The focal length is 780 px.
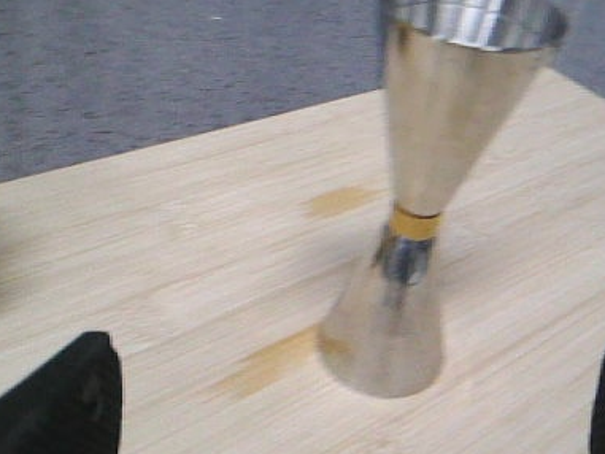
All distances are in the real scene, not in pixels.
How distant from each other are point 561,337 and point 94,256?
15.9cm

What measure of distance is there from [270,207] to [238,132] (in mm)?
53

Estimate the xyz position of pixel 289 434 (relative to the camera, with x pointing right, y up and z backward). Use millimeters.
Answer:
(-3, -56, -221)

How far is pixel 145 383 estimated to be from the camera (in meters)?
0.23

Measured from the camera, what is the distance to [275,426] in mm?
223

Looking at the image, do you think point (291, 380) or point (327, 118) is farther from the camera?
point (327, 118)

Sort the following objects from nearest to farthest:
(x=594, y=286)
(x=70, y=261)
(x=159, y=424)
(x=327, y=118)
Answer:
(x=159, y=424) < (x=70, y=261) < (x=594, y=286) < (x=327, y=118)

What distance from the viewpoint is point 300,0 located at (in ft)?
1.70

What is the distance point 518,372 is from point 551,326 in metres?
0.03

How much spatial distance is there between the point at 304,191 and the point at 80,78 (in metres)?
0.15

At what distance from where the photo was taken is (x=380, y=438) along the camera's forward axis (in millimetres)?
222

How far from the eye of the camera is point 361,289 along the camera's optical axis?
244 millimetres

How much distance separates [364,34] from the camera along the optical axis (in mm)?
484

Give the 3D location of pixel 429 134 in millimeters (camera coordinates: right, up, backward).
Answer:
(31, 22, -186)

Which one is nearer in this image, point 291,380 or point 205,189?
point 291,380

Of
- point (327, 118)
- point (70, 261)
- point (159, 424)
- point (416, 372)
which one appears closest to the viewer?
point (159, 424)

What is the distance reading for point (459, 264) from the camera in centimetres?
28.6

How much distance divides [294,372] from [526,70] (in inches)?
4.53

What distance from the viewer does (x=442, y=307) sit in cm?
26.7

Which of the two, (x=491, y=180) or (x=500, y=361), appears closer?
(x=500, y=361)

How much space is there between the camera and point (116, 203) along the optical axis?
291 millimetres

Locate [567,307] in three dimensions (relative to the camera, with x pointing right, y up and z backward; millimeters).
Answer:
(94, -28, -274)
